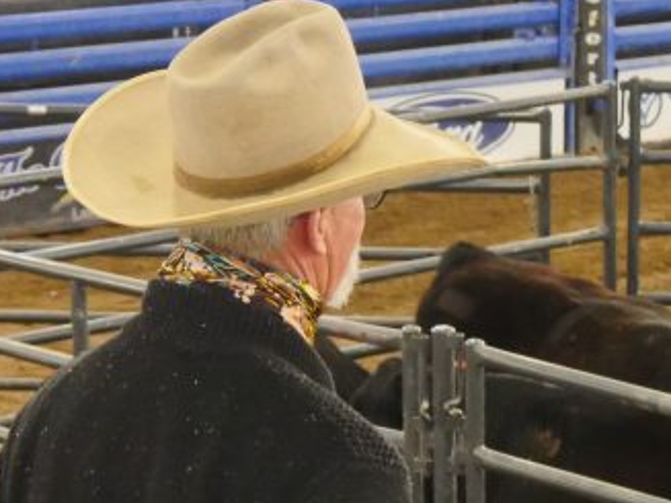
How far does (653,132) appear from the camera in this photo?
1613 centimetres

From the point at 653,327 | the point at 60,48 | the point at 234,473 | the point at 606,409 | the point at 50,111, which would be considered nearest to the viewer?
the point at 234,473

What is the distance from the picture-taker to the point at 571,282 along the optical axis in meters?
8.00

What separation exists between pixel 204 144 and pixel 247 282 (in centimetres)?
15

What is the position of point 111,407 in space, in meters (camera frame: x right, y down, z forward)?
(-0.23, 0.16, 2.56)

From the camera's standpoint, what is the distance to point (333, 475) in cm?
242

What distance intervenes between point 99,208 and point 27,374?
784 centimetres

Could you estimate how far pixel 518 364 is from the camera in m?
4.87

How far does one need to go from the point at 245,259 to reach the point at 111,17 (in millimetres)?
11640

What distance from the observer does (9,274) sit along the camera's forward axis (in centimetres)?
1292

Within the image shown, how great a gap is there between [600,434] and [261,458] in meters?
3.79

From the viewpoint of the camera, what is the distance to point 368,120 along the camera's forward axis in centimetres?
262

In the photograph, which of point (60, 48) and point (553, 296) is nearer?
point (553, 296)

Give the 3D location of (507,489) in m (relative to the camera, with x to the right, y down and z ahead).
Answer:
(0.43, 0.59, 6.10)

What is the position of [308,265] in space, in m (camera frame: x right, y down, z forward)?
(-0.03, 0.02, 2.57)

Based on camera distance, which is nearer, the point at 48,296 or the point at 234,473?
the point at 234,473

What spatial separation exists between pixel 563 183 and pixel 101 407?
1263 centimetres

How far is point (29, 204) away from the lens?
13819 millimetres

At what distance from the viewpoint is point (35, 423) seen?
269cm

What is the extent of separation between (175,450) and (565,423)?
3.77 m

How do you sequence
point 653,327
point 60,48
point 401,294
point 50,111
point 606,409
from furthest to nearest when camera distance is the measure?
point 60,48 > point 401,294 > point 50,111 > point 653,327 > point 606,409

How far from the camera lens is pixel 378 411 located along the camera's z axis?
6715mm

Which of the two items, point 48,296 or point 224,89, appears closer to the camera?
point 224,89
